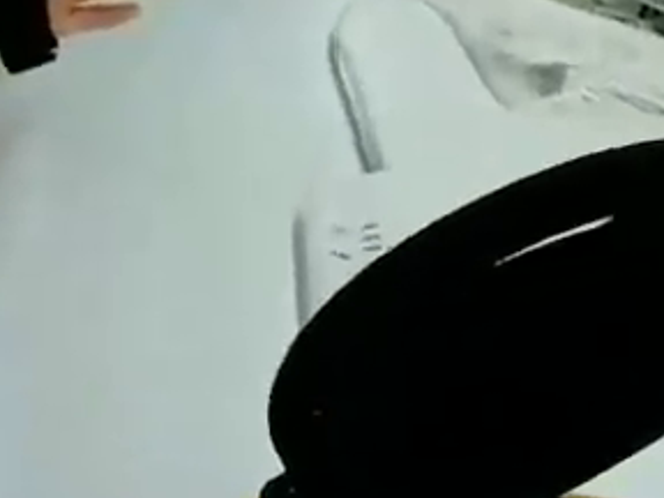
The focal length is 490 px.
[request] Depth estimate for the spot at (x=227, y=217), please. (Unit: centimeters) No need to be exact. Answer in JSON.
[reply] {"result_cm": 25}
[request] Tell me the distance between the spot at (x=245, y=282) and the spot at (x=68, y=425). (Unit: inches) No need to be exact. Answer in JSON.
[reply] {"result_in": 4}
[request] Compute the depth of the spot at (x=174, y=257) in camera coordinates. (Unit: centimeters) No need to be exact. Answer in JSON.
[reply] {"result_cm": 24}
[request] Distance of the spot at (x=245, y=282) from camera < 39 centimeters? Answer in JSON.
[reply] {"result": true}
